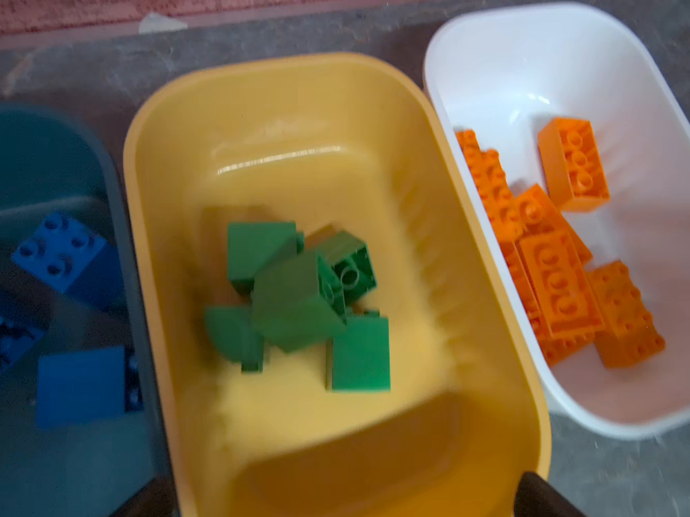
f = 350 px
If the green brick at (359,348) and the blue brick at (66,254) swapped places, which one would move rightward in the picture, the blue brick at (66,254) or the green brick at (359,348)? the blue brick
To set a sponge in the same half of the image as the blue brick at (66,254), should the robot put it in the right or left half? left
